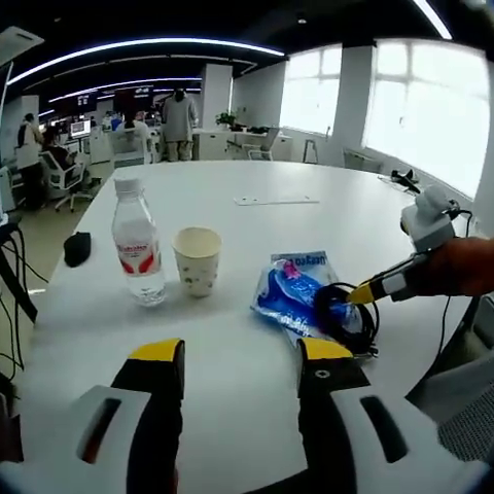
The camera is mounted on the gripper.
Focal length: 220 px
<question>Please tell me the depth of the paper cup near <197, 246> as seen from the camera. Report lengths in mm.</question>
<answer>304 millimeters.</answer>
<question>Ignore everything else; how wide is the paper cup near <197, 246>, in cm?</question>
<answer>5.3 centimeters.</answer>
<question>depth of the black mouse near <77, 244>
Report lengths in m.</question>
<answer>0.334 meters.</answer>
